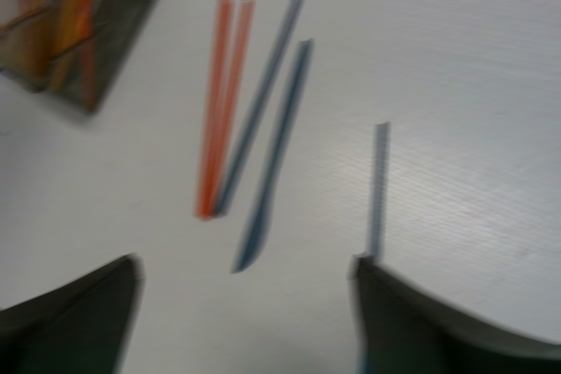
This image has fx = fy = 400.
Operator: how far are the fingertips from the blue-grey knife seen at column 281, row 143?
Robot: About 0.18 m.
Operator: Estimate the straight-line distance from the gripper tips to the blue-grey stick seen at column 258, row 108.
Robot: About 0.20 m.
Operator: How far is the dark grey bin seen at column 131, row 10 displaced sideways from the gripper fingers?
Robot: Left 0.12 m.
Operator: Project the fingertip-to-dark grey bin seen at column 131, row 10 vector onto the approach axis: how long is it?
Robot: About 0.30 m.
